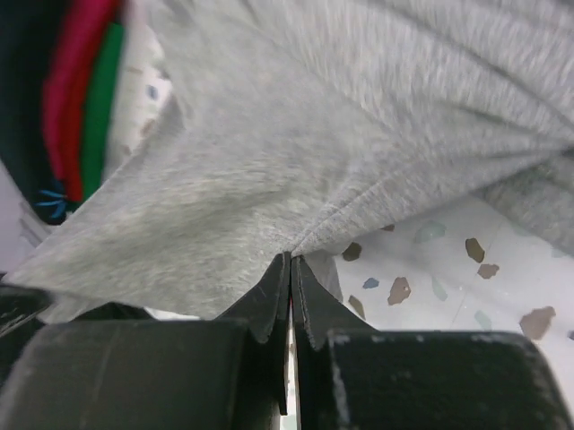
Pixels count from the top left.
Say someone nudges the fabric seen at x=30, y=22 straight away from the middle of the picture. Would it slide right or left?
left
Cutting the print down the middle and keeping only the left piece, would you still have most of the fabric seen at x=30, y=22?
yes
